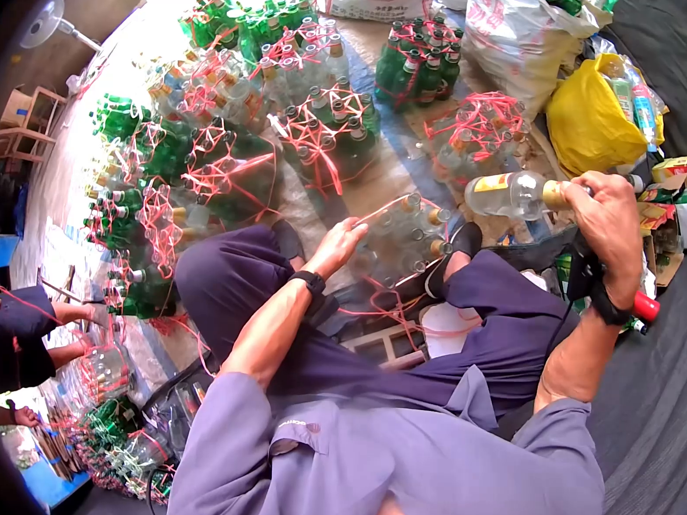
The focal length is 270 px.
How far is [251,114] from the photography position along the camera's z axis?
0.710m

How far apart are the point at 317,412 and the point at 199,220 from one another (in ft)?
2.060

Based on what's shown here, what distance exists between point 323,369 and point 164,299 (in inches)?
25.66

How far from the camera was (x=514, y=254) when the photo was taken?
27.87 inches

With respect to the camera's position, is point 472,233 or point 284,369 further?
point 472,233

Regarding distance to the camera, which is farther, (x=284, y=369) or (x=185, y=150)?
(x=185, y=150)

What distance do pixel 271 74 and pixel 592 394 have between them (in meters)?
0.910

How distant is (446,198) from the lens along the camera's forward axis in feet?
2.488

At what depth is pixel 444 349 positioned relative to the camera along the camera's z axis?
2.464 ft

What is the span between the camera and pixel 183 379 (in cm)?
83.1

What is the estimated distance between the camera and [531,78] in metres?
0.551

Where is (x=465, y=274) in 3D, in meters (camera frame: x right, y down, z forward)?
(0.287, 0.041, 0.594)

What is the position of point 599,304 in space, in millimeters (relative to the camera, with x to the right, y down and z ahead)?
(266, 50, 184)

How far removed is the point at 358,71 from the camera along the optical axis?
756 millimetres

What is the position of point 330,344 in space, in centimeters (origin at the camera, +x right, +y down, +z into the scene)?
(-2.4, 15.4, 46.6)

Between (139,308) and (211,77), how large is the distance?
0.745 meters

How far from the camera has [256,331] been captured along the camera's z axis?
0.334 m

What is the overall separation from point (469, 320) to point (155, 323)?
3.662 feet

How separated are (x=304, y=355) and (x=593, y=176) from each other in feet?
1.586

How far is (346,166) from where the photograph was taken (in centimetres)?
69.2
